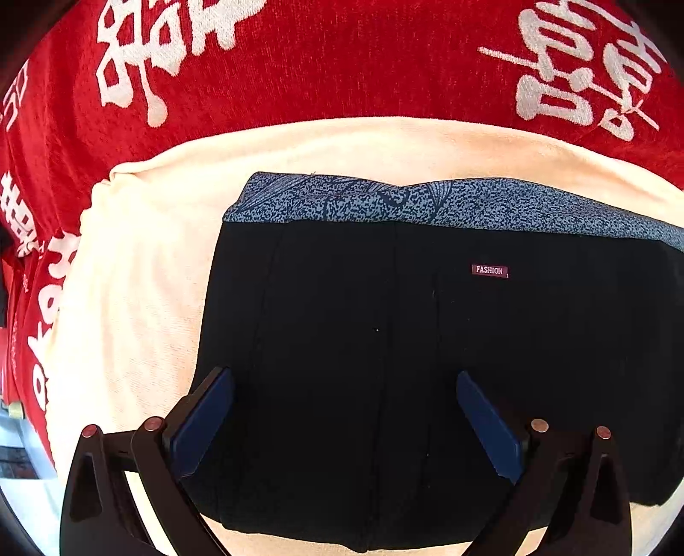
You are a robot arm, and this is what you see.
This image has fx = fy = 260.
> If I'm looking through this camera, how far away is the red cloth near x=342, y=73? Give it in centimetres. Round it.
12
> How far is the blue-grey patterned waistband near x=428, y=203 from where the picture was taken? Give it in centimetres. Round it.
15
> At what distance from the camera does the folded black pants near x=428, y=364 appear? Give it in centimetres. Round it.
13
